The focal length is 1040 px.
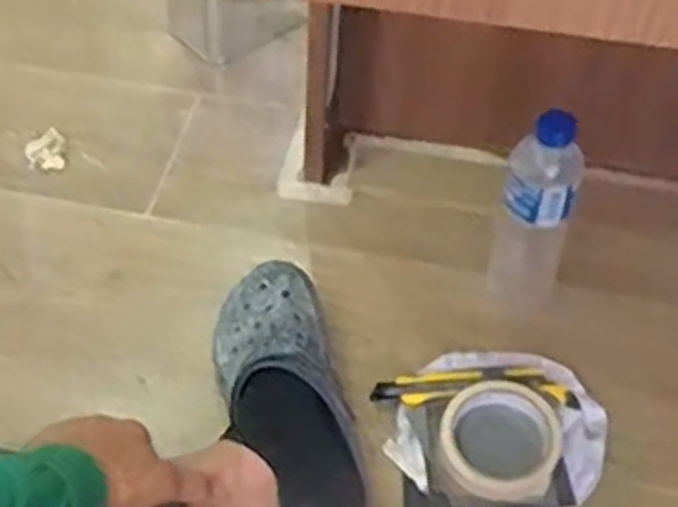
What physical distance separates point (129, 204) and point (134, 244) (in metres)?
0.055

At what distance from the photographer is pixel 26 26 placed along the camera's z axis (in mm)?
1254

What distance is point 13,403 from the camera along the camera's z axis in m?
0.901

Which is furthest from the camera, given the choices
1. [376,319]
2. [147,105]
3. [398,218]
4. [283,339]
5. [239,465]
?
[147,105]

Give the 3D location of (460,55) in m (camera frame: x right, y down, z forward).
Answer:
(0.124, -0.203, 1.085)

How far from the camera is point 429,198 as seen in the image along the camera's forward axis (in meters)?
1.077

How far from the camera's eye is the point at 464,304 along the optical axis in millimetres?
971

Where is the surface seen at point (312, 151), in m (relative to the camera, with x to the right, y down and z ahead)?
(-0.027, -0.103, 1.046)

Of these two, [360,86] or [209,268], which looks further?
[360,86]

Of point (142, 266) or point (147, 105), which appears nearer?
point (142, 266)

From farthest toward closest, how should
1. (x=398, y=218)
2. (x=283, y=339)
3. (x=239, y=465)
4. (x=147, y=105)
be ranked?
(x=147, y=105) > (x=398, y=218) > (x=283, y=339) > (x=239, y=465)

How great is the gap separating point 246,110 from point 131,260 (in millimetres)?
250

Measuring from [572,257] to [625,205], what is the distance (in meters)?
0.091

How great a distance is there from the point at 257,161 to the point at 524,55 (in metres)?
0.293

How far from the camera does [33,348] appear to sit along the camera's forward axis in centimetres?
93.4

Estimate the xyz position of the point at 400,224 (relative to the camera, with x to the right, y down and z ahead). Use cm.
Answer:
(6.1, -2.9, 104.4)

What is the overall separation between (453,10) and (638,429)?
68.7 cm

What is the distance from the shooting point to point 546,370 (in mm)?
913

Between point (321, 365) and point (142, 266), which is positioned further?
point (142, 266)

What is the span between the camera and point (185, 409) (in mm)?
900

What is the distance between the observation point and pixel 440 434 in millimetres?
860

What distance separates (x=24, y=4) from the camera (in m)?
1.355

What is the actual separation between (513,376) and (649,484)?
0.145 metres
